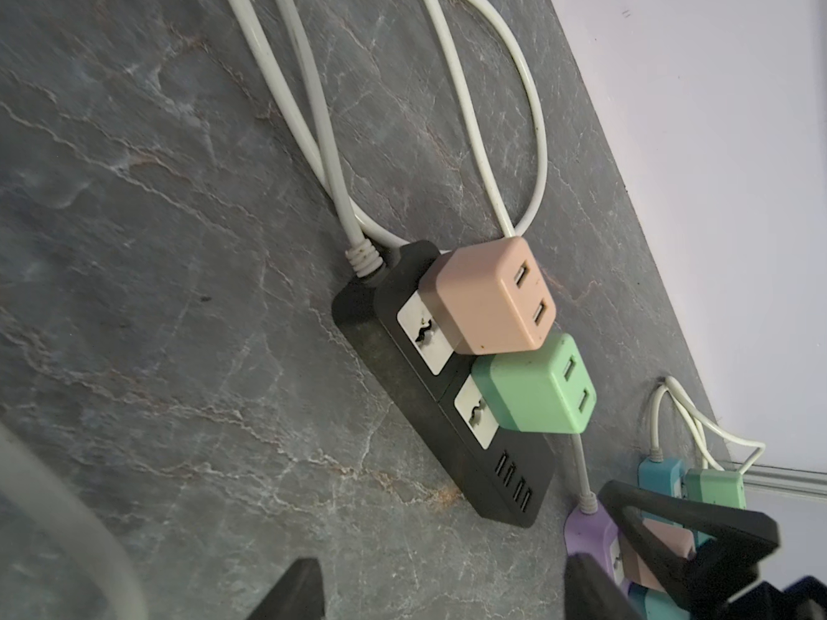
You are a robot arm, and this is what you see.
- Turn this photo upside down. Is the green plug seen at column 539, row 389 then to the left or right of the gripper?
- Left.
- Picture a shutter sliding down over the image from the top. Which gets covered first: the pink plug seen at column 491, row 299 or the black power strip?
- The pink plug.
